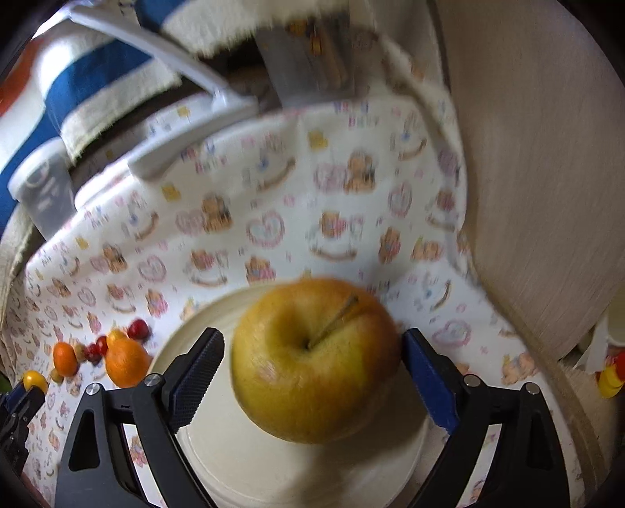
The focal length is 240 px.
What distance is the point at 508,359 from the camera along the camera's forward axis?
0.427 ft

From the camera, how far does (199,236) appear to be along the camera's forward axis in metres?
0.206

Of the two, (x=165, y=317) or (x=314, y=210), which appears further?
(x=165, y=317)

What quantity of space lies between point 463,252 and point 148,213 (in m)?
0.305

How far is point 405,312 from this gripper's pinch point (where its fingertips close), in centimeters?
12.1

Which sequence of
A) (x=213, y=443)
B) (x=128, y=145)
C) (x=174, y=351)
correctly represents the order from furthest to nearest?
(x=128, y=145)
(x=174, y=351)
(x=213, y=443)

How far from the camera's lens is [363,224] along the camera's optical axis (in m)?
0.204

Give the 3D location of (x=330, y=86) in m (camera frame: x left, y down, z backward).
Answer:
(-0.015, -0.153, -0.166)

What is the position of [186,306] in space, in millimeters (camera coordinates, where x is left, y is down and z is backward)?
(136, 46, -231)

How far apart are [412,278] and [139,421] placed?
24.9 centimetres

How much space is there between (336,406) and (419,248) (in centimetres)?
20.4

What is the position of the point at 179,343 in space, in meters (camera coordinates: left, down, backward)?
(0.115, 0.068, -0.175)

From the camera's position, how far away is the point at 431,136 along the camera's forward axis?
0.188m

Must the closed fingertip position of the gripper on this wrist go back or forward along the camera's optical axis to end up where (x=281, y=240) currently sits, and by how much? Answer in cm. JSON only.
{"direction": "forward", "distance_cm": 9.2}

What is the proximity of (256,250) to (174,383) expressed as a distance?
0.553ft

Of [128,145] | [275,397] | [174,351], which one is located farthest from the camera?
[128,145]

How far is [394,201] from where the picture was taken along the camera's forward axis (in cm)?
20.1

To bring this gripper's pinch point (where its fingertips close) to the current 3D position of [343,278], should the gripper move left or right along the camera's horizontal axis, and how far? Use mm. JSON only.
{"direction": "right", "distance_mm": 27}

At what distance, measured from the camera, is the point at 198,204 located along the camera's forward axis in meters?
0.188

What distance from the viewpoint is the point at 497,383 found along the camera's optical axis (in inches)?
4.77

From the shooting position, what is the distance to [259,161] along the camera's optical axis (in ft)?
0.590

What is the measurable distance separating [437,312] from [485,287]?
6.4cm

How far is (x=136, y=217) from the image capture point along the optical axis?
0.175 metres

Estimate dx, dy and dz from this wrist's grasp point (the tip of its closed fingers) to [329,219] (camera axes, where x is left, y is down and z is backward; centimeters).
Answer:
(-1.4, -7.5, -7.7)

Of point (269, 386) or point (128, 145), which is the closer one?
point (269, 386)

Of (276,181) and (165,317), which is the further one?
(165,317)

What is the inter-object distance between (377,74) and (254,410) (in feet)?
0.996
